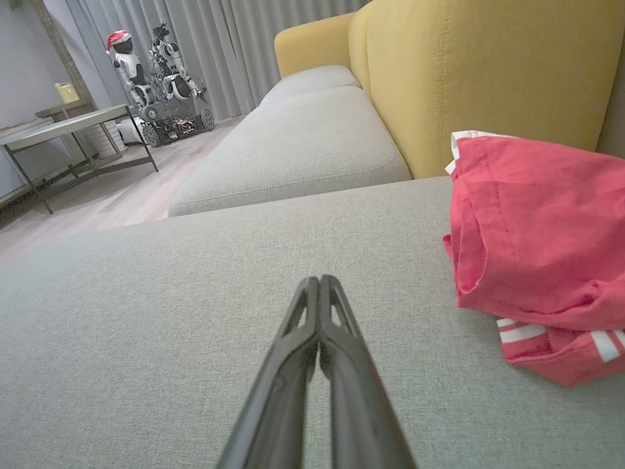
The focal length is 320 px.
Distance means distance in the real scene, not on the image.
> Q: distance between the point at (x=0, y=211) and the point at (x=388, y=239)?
The actual distance between the point at (x=0, y=211) and the point at (x=388, y=239) is close to 3125 mm.
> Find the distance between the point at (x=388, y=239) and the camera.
From the viewpoint of this photo, the point at (x=388, y=239) is 340 mm away.
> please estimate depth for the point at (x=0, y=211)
In camera coordinates, the point at (x=0, y=211) has a depth of 2338 mm.
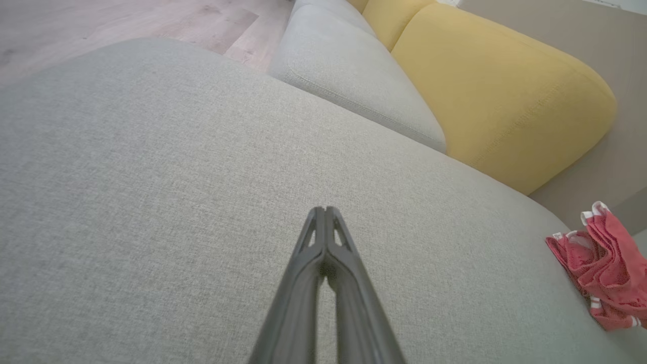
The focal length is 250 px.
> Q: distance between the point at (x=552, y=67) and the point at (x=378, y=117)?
The actual distance between the point at (x=552, y=67) and the point at (x=378, y=117) is close to 456 mm.
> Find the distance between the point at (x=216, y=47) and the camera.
From the viewpoint of this photo, the point at (x=216, y=47) is 1264 mm away.
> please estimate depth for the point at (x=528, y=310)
In camera coordinates, the point at (x=528, y=310) has a depth of 292 mm.
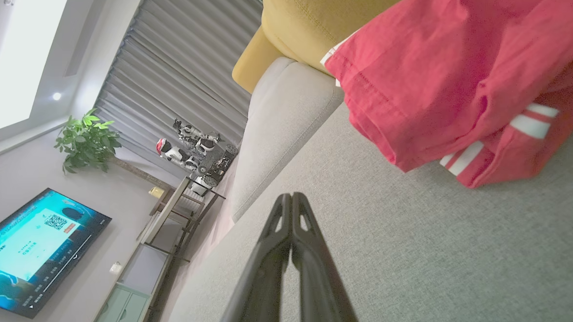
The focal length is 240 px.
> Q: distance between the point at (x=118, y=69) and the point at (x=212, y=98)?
The actual distance between the point at (x=118, y=69) and the point at (x=212, y=98) is close to 1364 mm.
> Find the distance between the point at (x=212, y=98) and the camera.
From the viewpoint of this photo, the point at (x=212, y=98) is 3820 mm away.
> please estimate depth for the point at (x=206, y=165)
In camera coordinates, the point at (x=206, y=165) has a depth of 3587 mm.
